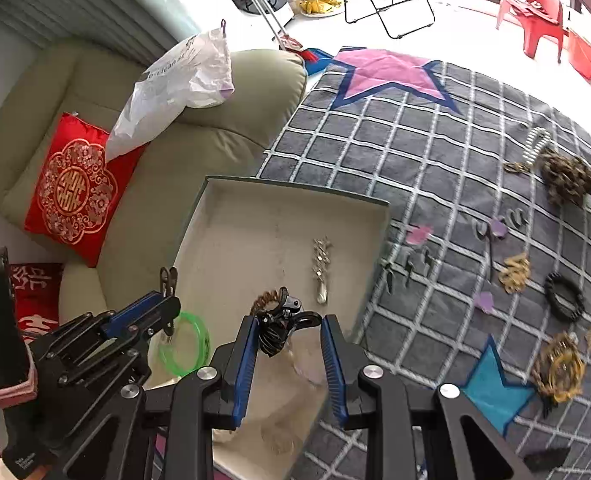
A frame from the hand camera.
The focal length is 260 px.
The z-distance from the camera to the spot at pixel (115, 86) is 62.5 cm.
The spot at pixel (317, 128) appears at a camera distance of 29.6 cm.
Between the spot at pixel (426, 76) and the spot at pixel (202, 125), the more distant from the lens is the spot at pixel (202, 125).
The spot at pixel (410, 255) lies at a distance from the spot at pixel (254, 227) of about 16.2 cm.
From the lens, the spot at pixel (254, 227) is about 27.9 cm away.
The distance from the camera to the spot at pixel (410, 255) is 21.6 cm.
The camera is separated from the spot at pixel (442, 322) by 18.8 cm.
